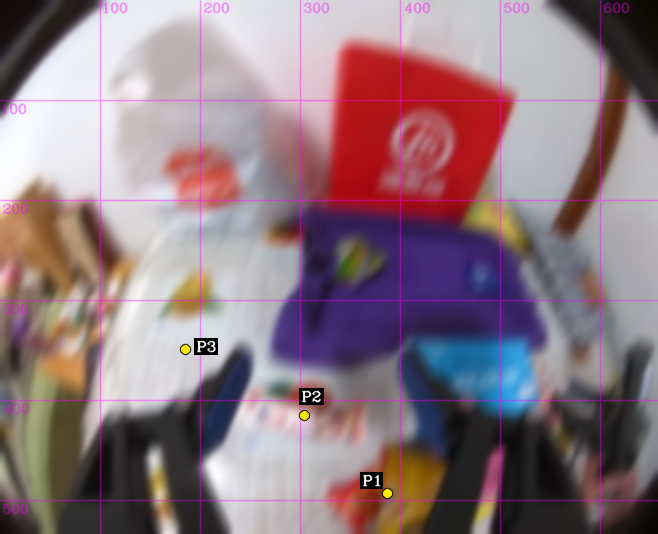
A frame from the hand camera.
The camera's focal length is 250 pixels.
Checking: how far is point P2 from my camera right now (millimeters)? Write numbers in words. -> One hundred ninety-three millimetres.
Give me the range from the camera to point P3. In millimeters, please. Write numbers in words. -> Two hundred thirty-eight millimetres.
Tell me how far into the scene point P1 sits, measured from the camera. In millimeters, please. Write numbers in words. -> One hundred forty-three millimetres.
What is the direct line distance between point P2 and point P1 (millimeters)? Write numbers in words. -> Ninety-eight millimetres.
